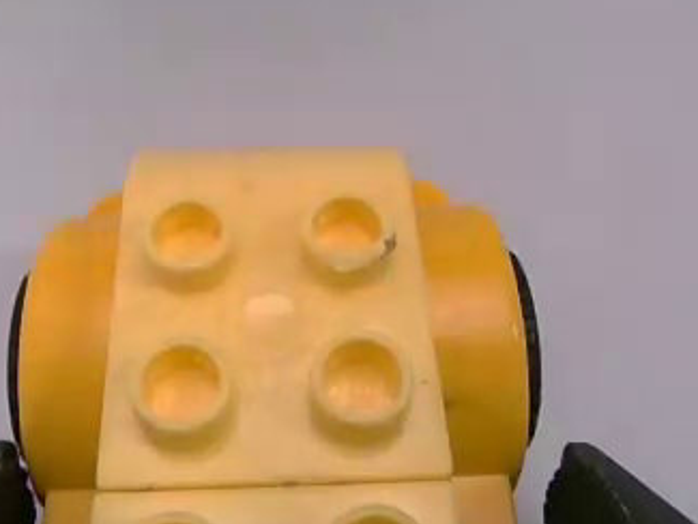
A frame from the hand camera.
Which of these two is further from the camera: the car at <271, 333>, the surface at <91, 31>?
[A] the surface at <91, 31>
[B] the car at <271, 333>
[A] the surface at <91, 31>

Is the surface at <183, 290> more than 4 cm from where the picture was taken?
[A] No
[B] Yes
[B] Yes

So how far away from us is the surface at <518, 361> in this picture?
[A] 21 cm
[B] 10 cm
[B] 10 cm

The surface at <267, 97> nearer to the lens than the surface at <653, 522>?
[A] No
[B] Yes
[A] No

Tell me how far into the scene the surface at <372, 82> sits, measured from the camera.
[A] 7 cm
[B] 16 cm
[B] 16 cm

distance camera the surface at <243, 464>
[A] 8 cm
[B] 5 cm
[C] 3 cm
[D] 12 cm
[A] 8 cm

